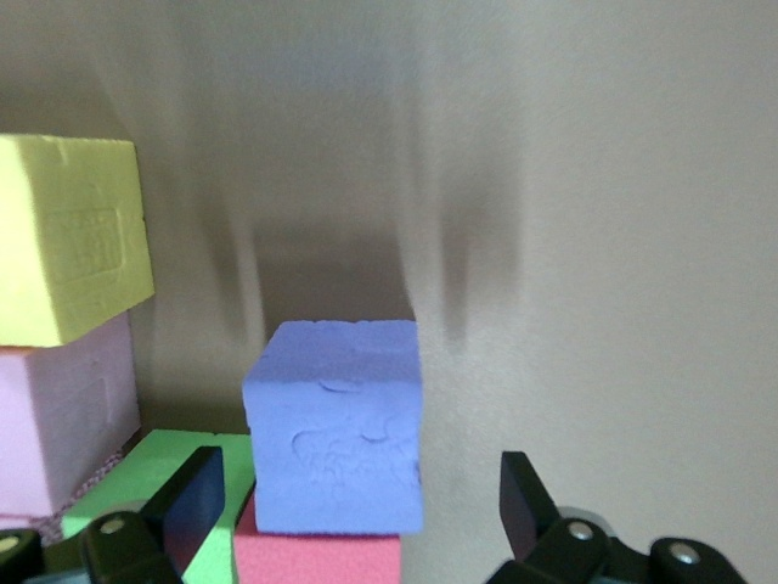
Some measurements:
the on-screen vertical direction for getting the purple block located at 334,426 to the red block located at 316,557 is down
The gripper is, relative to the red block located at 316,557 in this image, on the right.
